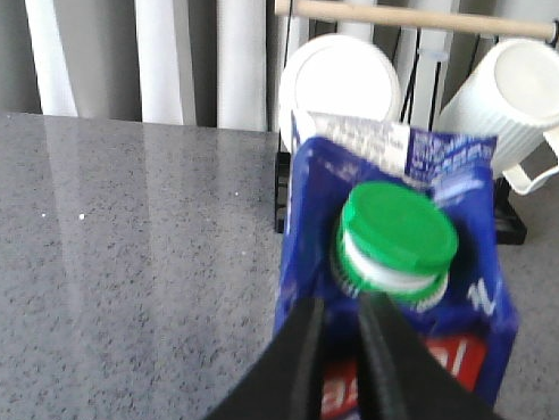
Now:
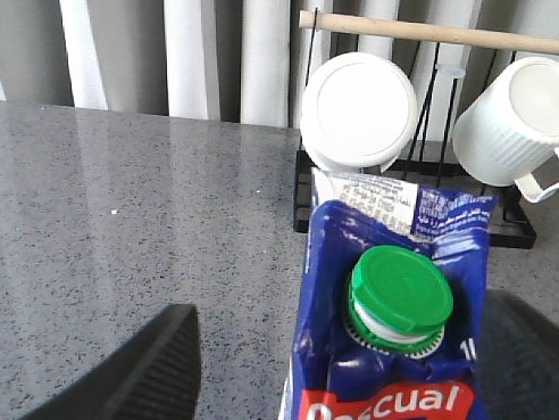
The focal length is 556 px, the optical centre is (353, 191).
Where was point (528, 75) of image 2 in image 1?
[514, 57]
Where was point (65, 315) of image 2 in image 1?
[24, 324]
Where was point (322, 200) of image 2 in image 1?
[303, 138]
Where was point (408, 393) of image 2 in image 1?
hidden
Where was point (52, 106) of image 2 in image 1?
[19, 114]
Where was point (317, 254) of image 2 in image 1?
[301, 193]
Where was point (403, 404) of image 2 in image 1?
hidden
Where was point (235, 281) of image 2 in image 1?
[212, 284]
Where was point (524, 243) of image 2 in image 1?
[514, 238]
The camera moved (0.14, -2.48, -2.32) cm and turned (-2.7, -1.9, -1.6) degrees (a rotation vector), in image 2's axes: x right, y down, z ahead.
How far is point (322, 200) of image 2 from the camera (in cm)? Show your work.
In image 1: (303, 138)
Lens distortion: small
Corrected for the turn = (303, 138) rotated by (2.7, 1.9, 1.6) degrees = (323, 110)
Disparity in y = 110 − 200 = -90 px
Pixels from centre = 110 − 191 = -81 px
Depth = (focal length × move down − pixels from centre × move ahead) ÷ disparity = (556 × (-2.48) − (-81) × (-2.32)) ÷ (-90) = (-1378.88 − 187.92) ÷ (-90) = -1566.8 ÷ (-90) = 17.4 cm
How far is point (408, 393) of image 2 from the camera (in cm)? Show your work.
In image 1: hidden, so can't triangulate
Depth ≈ 15.8 cm
